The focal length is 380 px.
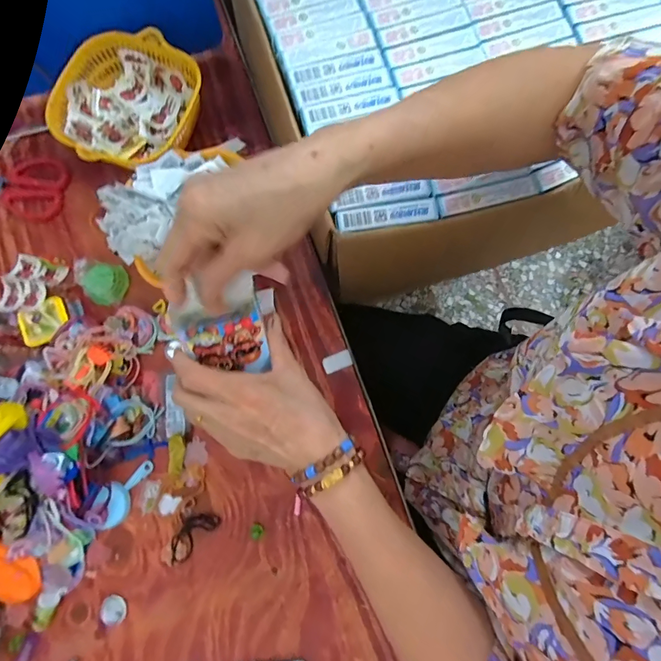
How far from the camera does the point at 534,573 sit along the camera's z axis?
0.770 ft

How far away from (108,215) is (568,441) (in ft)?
1.349

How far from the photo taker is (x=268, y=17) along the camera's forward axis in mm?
364

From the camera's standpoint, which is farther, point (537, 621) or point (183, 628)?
point (183, 628)

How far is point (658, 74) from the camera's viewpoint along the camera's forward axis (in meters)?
0.215

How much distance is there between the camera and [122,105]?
43.1 centimetres

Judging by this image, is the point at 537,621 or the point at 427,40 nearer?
the point at 537,621

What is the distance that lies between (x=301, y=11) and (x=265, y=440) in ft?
1.300

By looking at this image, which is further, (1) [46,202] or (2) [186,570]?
(1) [46,202]

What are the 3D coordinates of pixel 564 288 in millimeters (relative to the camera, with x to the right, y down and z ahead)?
(664, -120, 1081)

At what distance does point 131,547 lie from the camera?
0.388m

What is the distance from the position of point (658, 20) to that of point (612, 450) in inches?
16.90

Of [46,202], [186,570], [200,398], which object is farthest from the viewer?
[46,202]

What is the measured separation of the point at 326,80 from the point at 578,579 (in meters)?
0.417

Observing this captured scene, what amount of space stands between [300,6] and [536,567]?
501 millimetres

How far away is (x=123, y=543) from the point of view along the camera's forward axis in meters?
0.386

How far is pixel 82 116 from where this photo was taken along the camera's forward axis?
43.3 centimetres

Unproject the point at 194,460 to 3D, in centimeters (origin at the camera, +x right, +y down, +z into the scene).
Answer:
(-14.2, 13.6, 39.8)

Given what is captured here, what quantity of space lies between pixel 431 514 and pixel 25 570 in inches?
16.35

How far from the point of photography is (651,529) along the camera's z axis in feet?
0.624

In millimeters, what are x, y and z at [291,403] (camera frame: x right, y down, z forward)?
(-30, 56, 292)

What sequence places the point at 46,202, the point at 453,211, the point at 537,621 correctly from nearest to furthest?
the point at 537,621 < the point at 453,211 < the point at 46,202

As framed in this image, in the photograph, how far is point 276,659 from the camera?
366 millimetres
